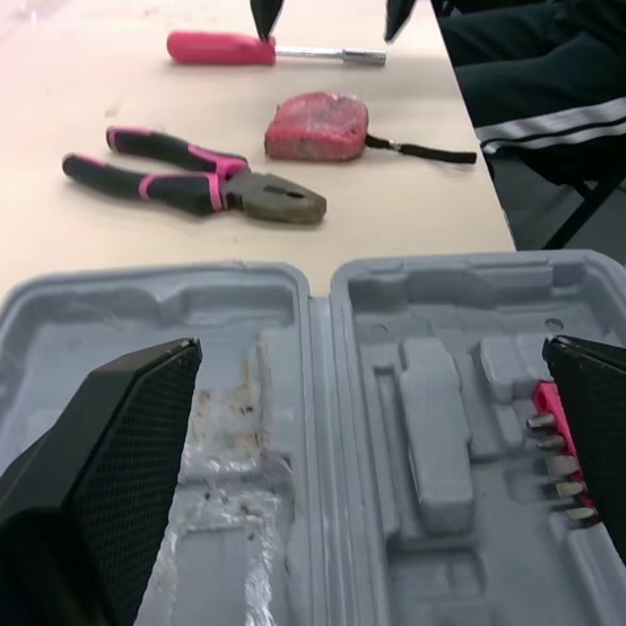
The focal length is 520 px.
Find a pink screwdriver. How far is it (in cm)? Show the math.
Pixel: (193, 48)
Edge pixels: (167, 46), (385, 57)
Apparent size = sqrt((385 - 167)**2 + (57 - 46)**2) = 218 px
Real size ~ 17.0 cm
Depth = focal length * real size / apparent size = 520 * 17.0 / 218 = 40.6 cm
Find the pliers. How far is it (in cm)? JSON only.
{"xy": [220, 182], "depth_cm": 27.5}
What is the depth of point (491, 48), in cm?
88.7
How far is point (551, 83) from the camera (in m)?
0.809
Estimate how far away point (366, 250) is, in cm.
24.3
